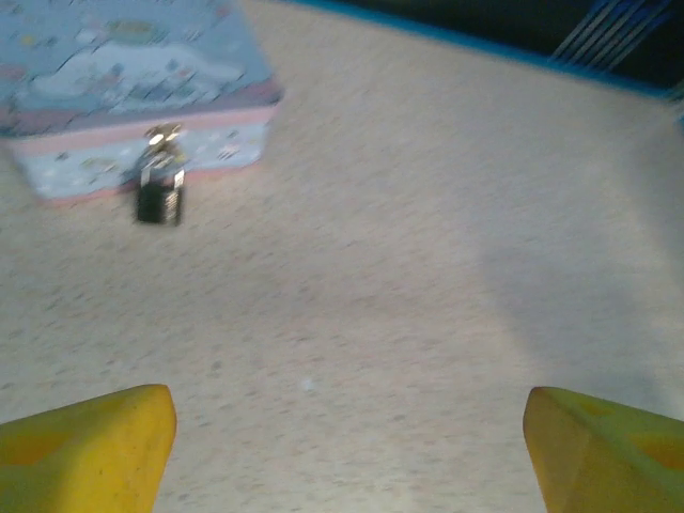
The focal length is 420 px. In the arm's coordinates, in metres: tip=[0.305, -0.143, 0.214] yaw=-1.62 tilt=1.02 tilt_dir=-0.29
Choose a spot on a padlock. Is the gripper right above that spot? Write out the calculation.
Padlock: at (160, 192)
Going straight down, the gripper lands at: (232, 456)
Offset right in the image ≈ -0.076 m
Offset up in the image ≈ 0.163 m
Image right, in the arm's axes = (cos(yaw), sin(yaw)) = (cos(-1.62), sin(-1.62)) = (-0.049, -0.999)
Image up, in the arm's axes = (-sin(yaw), cos(yaw)) = (0.999, -0.049)
Move = offset right × image right + offset up × image up = -0.076 × (-0.049, -0.999) + 0.163 × (0.999, -0.049) = (0.167, 0.068) m
Target = tip + move = (0.305, -0.143) + (0.167, 0.068) = (0.472, -0.075) m
Length of the move = √(0.167² + 0.068²) = 0.180 m
Lined up (within 0.02 m)? 0.180 ≥ 0.02, so no
